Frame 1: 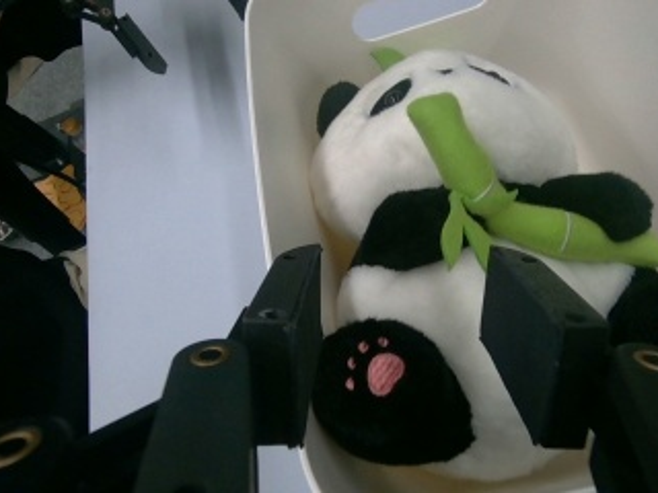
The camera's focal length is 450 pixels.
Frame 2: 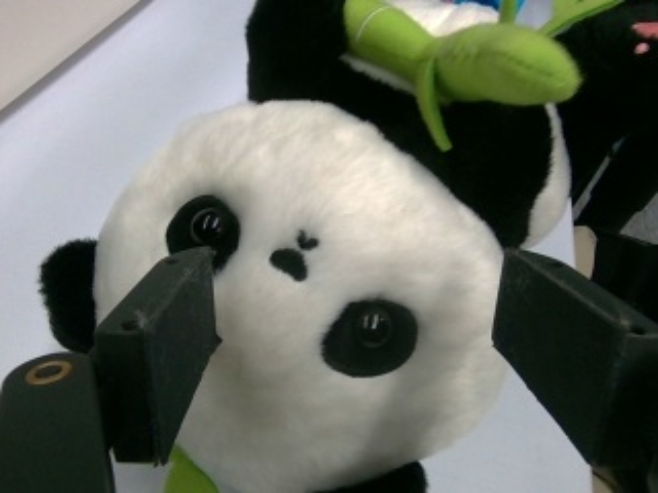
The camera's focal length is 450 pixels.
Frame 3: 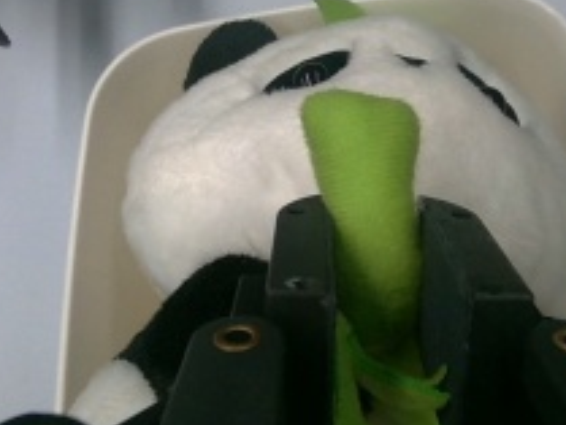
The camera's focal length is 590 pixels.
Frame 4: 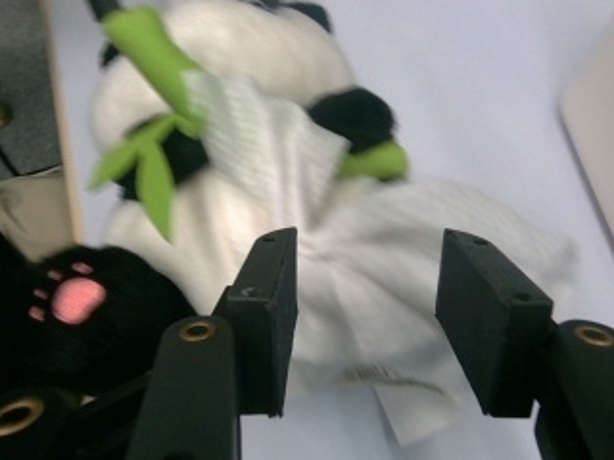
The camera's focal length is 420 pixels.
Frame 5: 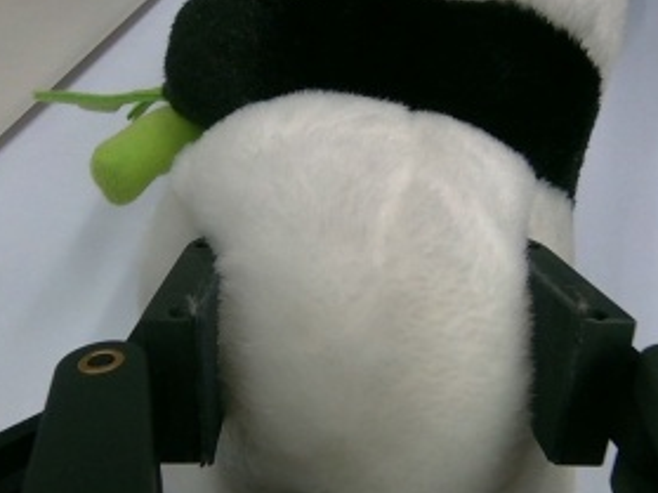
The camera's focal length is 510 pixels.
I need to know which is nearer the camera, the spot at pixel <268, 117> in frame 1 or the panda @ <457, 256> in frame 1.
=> That's the panda @ <457, 256> in frame 1.
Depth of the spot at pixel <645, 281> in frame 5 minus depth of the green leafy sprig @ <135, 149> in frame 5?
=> About 10.9 cm further away.
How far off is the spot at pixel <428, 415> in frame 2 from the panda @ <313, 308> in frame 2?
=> 4.2 cm
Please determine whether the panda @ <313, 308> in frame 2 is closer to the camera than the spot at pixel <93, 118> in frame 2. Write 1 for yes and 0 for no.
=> 1
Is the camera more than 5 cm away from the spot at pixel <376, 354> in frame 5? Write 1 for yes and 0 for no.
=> 1
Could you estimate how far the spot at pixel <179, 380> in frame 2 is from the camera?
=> It's about 7.9 cm away.
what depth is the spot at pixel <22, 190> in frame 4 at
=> Somewhere near 38.6 cm.
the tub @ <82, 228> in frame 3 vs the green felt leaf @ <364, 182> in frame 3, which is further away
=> The tub, by depth.
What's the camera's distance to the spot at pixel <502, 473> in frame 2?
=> Around 19.3 cm.
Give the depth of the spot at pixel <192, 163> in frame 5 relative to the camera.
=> It's about 9.6 cm away.
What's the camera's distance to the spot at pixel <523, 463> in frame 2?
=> It's roughly 19.7 cm from the lens.
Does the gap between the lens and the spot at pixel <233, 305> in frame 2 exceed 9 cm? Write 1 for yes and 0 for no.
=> 1
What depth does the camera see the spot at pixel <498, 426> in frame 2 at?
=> The depth is 20.3 cm.
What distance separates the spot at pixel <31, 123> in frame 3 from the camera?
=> Looks like 40.8 cm.
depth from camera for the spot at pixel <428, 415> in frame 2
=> Maybe 11.8 cm.
